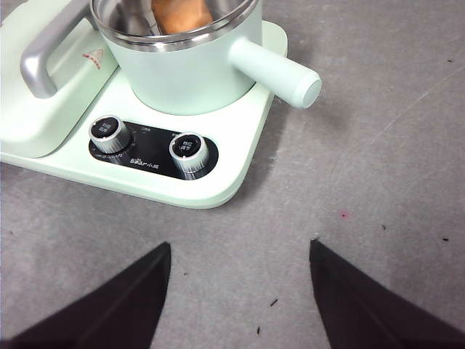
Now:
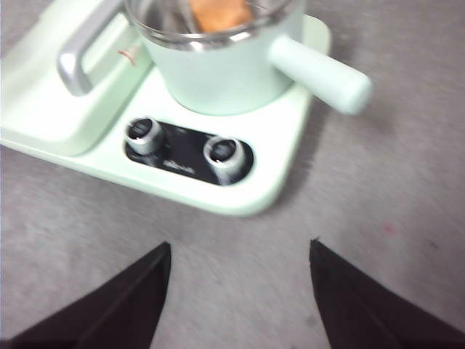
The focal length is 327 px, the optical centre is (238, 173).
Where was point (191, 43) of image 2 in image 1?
[155, 45]
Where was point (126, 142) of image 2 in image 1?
[92, 142]
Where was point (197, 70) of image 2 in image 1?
[160, 70]
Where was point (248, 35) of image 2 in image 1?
[209, 37]
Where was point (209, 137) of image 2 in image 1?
[175, 134]
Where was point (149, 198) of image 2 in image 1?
[116, 198]
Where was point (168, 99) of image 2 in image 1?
[134, 100]
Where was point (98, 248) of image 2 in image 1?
[65, 248]
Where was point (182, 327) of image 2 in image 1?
hidden
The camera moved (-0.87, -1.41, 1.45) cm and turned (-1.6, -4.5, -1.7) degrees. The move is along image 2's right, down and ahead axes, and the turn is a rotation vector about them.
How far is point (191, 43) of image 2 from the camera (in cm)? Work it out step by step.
Same point in image 1: (155, 45)
Lens distortion: small
Without the rotation = (155, 45) rotated by (1.6, 4.5, 1.7) degrees = (185, 35)
Shift in y = 35 - 43 = -8 px, too small to triangulate
Depth: about 25.7 cm
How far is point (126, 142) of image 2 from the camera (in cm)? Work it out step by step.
Same point in image 1: (92, 142)
Lens distortion: small
Without the rotation = (92, 142) rotated by (1.6, 4.5, 1.7) degrees = (122, 130)
Shift in y = 130 - 142 = -12 px
Pixels from centre = 130 - 173 = -43 px
Depth = (focal length * move down - pixels from centre * move ahead) / shift = (327 * (-1.41) - (-43) * 1.45) / (-12) = (-461.07 - (-62.35)) / (-12) = -398.72 / (-12) = 33.2 cm
